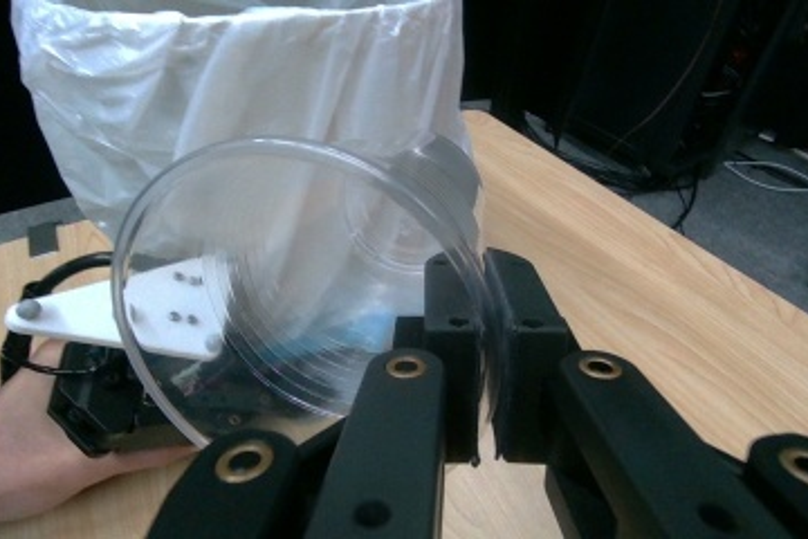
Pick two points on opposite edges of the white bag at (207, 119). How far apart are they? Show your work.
Real span: about 17.9 cm
Opposite edges: (39, 119), (458, 119)
Apparent span = 458 - 39 = 419 px
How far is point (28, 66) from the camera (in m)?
0.171
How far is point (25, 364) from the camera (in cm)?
21.2
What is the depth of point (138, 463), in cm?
24.6
